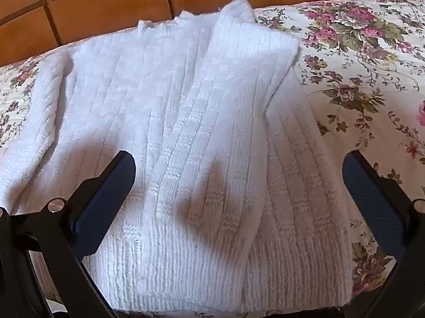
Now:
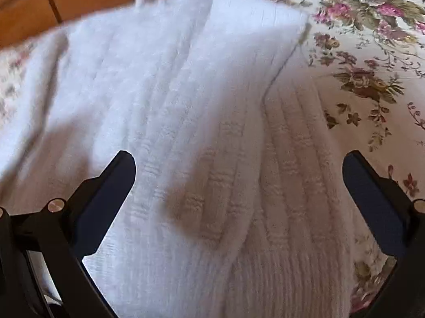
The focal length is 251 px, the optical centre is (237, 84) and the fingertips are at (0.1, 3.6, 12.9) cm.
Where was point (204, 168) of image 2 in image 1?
[222, 168]
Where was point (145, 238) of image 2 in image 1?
[171, 231]
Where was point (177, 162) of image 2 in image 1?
[195, 165]
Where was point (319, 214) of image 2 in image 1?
[318, 204]
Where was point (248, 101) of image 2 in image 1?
[254, 114]
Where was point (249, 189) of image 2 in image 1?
[260, 185]
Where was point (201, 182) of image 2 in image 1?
[221, 179]
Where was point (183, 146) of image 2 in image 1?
[199, 152]
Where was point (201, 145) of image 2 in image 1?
[216, 150]
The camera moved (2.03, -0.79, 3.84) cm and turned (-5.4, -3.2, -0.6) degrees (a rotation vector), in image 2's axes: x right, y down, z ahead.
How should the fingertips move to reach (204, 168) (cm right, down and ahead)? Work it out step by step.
Same point in image 1: (222, 168)
Lens distortion: small
Without the rotation = (222, 168) rotated by (5.4, 3.2, 0.6) degrees = (236, 142)
Shift in x = 236 - 204 = 32 px
Pixels from centre = 236 - 237 = -1 px
Depth = (focal length * move right - pixels from centre * move ahead) / shift = (251 * 2.03 - (-1) * 3.84) / 32 = (509.53 - (-3.84)) / 32 = 513.37 / 32 = 16.0 cm
Right of the camera: about -2.2 cm
Down from the camera: about 5.6 cm
Offset = (right, down, depth) - fingertips = (-2.2, 5.6, 16.0) - (0.1, 3.6, 12.9) = (-2.3, 2.0, 3.1) cm
Is that point where the fingertips would close? no
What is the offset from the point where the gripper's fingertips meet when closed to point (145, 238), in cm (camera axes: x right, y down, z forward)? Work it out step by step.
Same point in image 1: (171, 231)
Lens distortion: too large to triangulate
Depth by eye: about 14.0 cm
Right of the camera: about -6.3 cm
Down from the camera: about 10.6 cm
Offset = (right, down, depth) - fingertips = (-6.3, 10.6, 14.0) - (0.1, 3.6, 12.9) = (-6.4, 7.0, 1.1) cm
Is that point where the fingertips would close? no
